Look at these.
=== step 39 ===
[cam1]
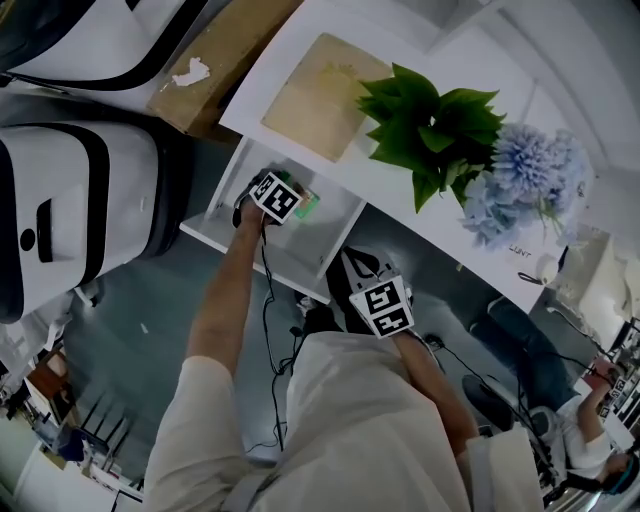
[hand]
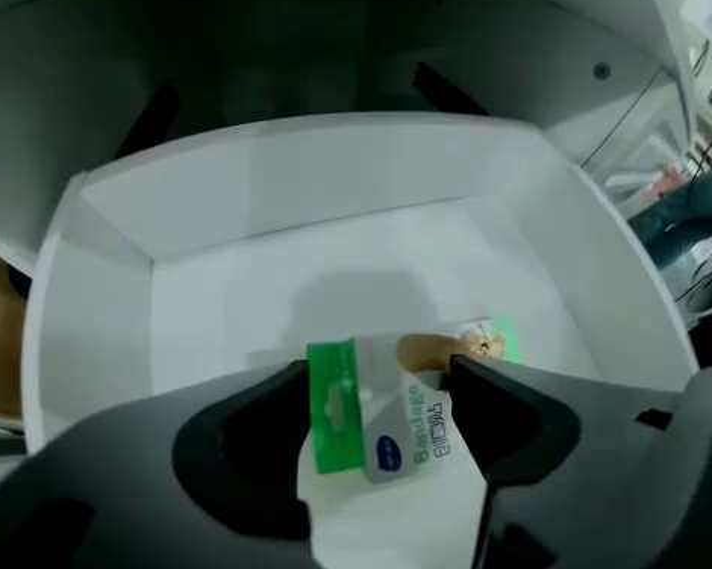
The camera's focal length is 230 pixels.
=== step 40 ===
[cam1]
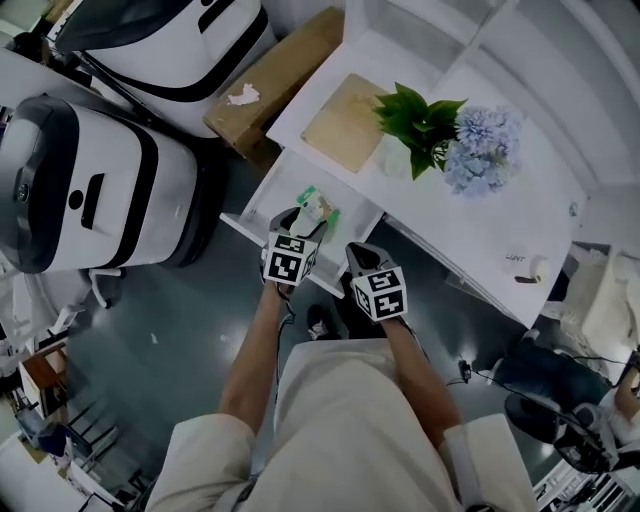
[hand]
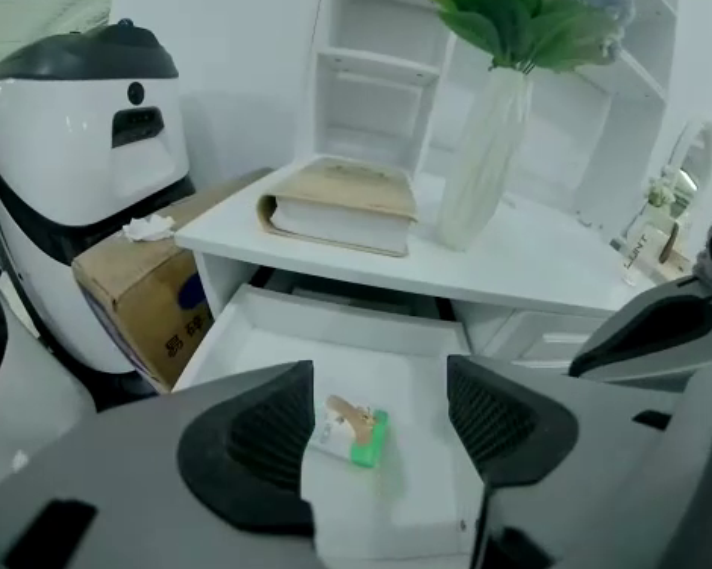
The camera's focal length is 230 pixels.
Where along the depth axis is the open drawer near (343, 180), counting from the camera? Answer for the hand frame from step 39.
Roughly 14 cm.
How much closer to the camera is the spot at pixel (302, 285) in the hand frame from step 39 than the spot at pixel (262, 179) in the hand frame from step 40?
22 cm.
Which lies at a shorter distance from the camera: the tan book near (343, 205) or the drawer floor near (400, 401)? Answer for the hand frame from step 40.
The tan book.
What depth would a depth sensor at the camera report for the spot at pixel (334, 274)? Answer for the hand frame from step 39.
Roughly 13 cm.
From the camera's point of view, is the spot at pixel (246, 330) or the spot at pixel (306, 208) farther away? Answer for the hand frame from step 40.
The spot at pixel (246, 330).
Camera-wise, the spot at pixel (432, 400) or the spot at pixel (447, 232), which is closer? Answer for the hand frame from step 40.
The spot at pixel (447, 232).
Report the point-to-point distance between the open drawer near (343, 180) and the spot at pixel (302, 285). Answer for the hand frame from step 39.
Roughly 7 cm.
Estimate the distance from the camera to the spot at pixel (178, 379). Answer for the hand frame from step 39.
Roughly 10 cm.
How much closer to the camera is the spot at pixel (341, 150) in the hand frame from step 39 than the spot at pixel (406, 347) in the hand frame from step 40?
24 cm.
